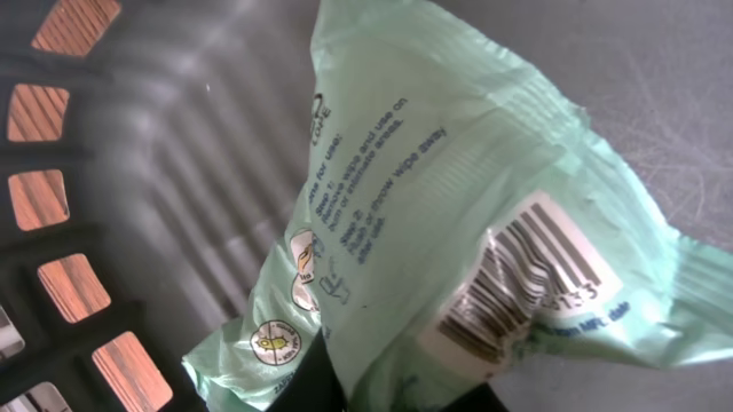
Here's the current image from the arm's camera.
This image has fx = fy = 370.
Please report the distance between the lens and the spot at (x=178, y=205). 127 mm.
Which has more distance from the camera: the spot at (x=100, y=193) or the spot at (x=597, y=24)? The spot at (x=100, y=193).
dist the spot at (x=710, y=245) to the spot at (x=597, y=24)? 58 mm.
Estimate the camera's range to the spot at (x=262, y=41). 103 mm.
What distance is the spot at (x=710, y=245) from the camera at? 86 mm.
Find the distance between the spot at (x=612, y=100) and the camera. 84 mm.
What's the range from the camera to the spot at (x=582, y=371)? 102 mm.
